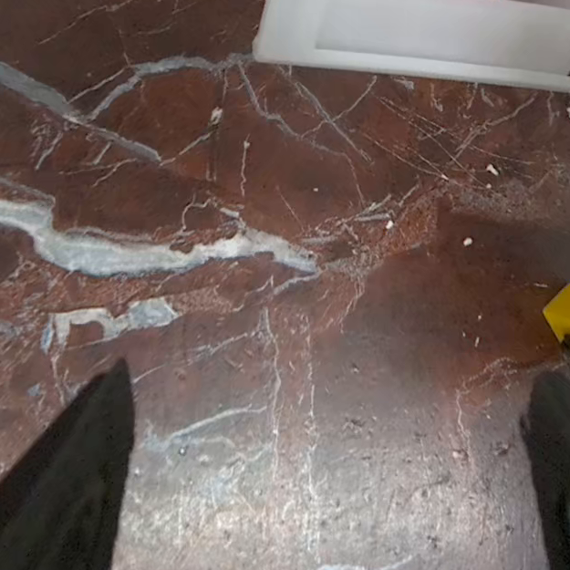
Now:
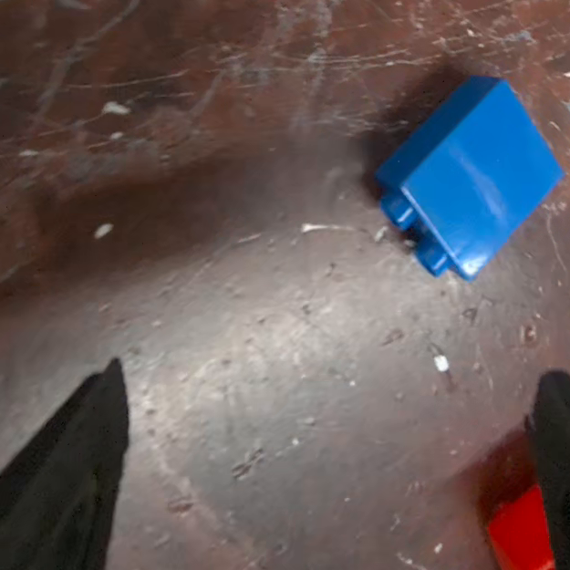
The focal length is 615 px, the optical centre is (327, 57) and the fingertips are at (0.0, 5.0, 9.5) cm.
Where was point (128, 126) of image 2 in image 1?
[495, 183]
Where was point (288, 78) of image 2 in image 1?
out of view
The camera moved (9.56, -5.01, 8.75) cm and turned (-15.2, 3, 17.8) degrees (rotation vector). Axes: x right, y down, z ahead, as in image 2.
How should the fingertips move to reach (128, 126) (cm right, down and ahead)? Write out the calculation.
Same point in image 1: (495, 183)
Lens distortion: small
Without the rotation = (495, 183) rotated by (15.2, -3, -17.8) degrees = (465, -31)
Parallax in x = 465 − 128 = 337 px
Pixels from centre = 465 − 327 = 138 px
Depth = (focal length × move right − pixels from centre × move ahead) ÷ parallax = (615 × 9.56 − 138 × 8.75) ÷ 337 = (5879.4 − 1207.5) ÷ 337 = 4671.9 ÷ 337 = 13.9 cm
Right of the camera = (x − centre x) × depth ÷ focal length = (128 − 327) × 13.9 ÷ 615 = -4.5 cm
Down from the camera = (y − centre y) × depth ÷ focal length = (126 − 57) × 13.9 ÷ 615 = 1.6 cm
Offset = (right, down, depth) − fingertips = (-4.5, 1.6, 13.9) − (0.0, 5.0, 9.5) = (-4.5, -3.4, 4.4) cm
Would closing now pinch that exact spot? no
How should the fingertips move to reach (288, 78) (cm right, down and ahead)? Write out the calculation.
Same point in image 1: out of view, so can't triangulate
Estimated depth ≈ 15.2 cm
Right of the camera = (x − centre x) × depth ÷ focal length = (288 − 327) × 15.2 ÷ 615 = -1.0 cm
Down from the camera = (y − centre y) × depth ÷ focal length = (78 − 57) × 15.2 ÷ 615 = 0.5 cm
Offset = (right, down, depth) − fingertips = (-1.0, 0.5, 15.2) − (0.0, 5.0, 9.5) = (-1.0, -4.5, 5.7) cm
Would closing now pinch that exact spot? no
